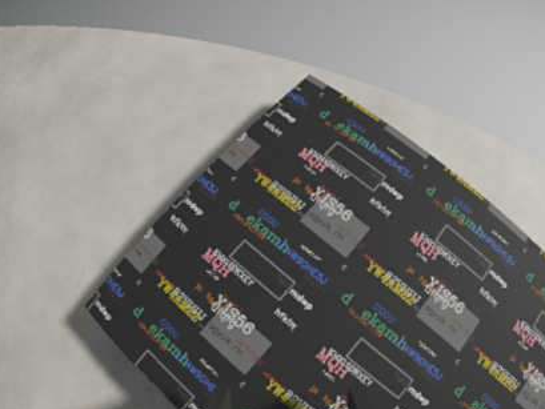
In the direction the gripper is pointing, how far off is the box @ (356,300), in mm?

30mm

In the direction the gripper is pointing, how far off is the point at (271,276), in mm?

35mm

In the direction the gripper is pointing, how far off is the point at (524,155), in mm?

80mm

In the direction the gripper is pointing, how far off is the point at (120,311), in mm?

33mm

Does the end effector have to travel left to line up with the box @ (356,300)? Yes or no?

no

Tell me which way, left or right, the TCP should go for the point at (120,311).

left

